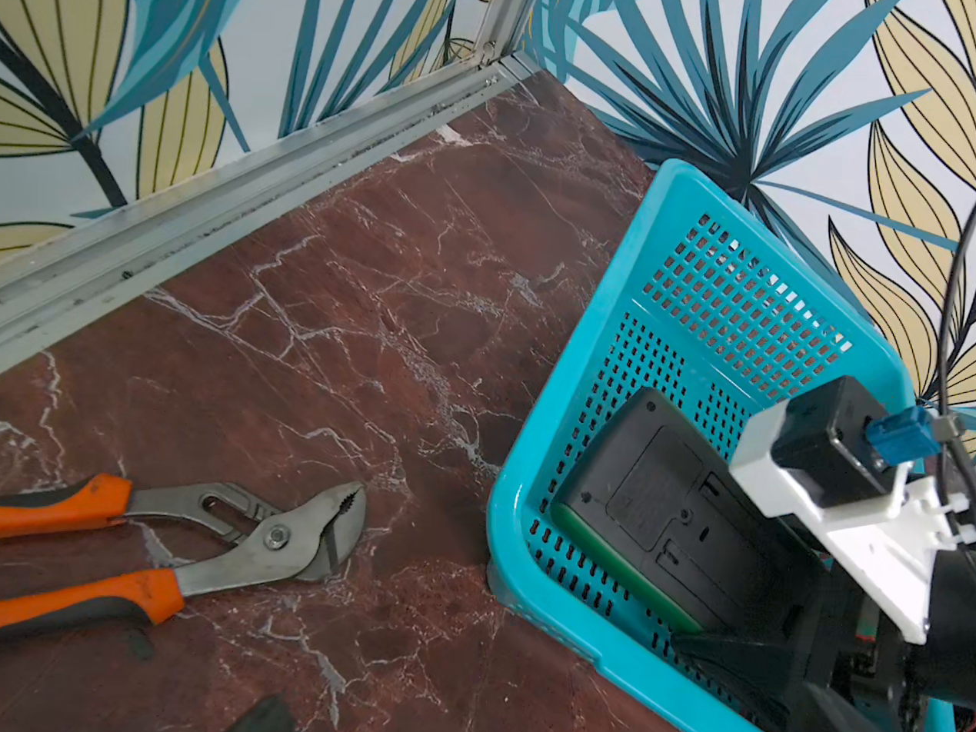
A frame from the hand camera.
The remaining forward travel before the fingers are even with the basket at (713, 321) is 349 mm.
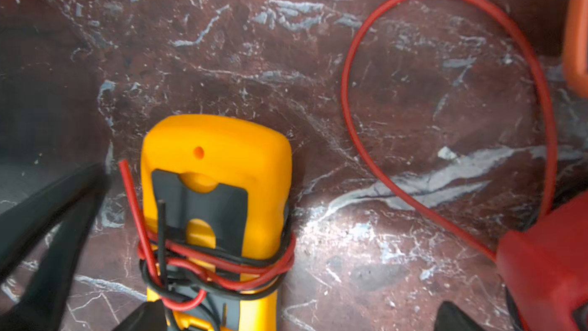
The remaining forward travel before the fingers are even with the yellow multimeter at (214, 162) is 37 mm.
